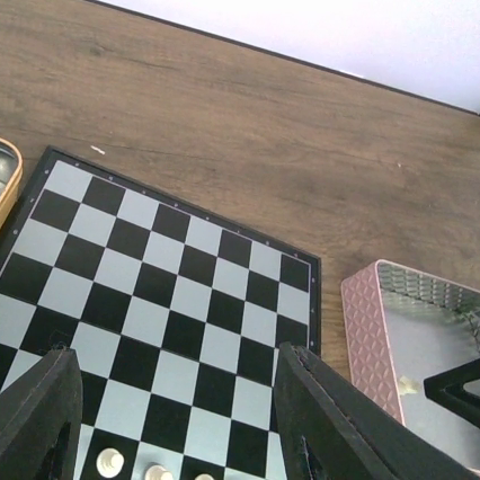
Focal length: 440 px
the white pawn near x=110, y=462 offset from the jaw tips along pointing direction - 11 cm
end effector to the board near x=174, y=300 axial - 22 cm
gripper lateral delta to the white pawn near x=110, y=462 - left by 4 cm
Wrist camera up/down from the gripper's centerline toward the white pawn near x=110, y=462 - down
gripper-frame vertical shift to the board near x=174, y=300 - down by 14 cm
